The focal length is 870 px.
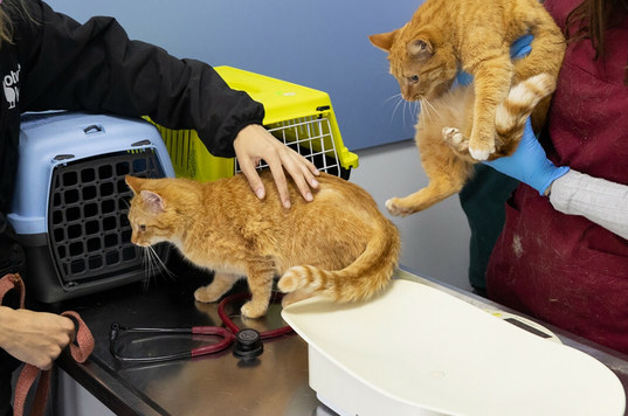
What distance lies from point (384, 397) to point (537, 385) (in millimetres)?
195

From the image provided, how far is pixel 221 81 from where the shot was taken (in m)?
1.67

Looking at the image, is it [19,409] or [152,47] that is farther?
[152,47]

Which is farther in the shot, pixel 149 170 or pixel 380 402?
pixel 149 170

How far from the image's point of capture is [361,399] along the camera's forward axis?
3.89 ft

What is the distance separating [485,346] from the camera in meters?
1.23

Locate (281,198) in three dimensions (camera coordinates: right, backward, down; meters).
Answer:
(-0.06, -1.50, -0.02)

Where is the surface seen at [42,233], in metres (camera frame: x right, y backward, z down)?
(-0.48, -1.52, 0.04)

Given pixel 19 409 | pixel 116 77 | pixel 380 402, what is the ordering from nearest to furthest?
1. pixel 380 402
2. pixel 19 409
3. pixel 116 77

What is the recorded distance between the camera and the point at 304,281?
132cm

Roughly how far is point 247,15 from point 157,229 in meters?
0.97

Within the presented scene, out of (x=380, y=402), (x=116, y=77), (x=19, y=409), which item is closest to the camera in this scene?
(x=380, y=402)

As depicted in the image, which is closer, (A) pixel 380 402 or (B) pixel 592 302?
(A) pixel 380 402

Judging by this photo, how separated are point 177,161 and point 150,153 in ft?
0.78

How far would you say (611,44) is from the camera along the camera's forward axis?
4.79 ft

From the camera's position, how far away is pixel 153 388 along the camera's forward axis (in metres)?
1.36

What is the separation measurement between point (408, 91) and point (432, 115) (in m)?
0.07

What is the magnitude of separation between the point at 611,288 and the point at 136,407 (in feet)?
2.65

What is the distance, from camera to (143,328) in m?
1.51

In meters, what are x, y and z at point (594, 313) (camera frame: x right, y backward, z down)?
(0.48, -1.54, 0.18)

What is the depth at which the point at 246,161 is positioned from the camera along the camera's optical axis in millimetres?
1551

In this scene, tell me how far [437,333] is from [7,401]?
0.73m

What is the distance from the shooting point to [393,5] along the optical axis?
267 centimetres
